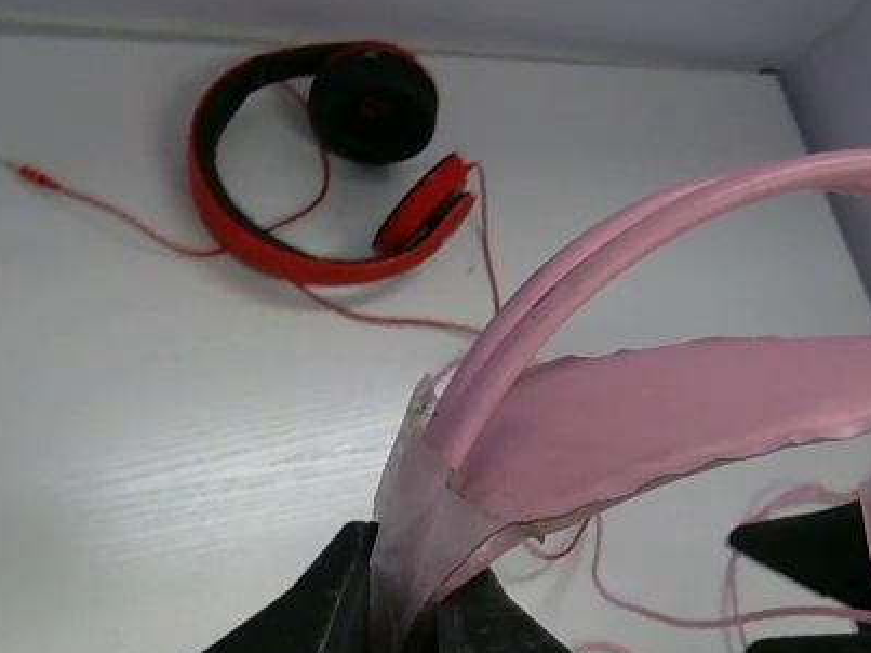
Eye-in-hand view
**With the origin at the round ear cup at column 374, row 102 and x increasing to the right in the image, is the pink headphones's x coordinate negative or positive?
a. positive
b. negative**
a. positive

**Would pushing the pink headphones away from the round ear cup send it rightward in this image?
a. no
b. yes**
b. yes

**Of the statements the pink headphones is nearer or the round ear cup is nearer, regarding closeness to the lens, which one holds?
a. the pink headphones is nearer
b. the round ear cup is nearer**
a. the pink headphones is nearer

**If detections are sorted by top-left-origin y in ascending order, which comes first, the pink headphones or the round ear cup?
a. the round ear cup
b. the pink headphones**
a. the round ear cup

**Dragging both straight at the camera, does the round ear cup reach it before the pink headphones?
a. no
b. yes**
a. no

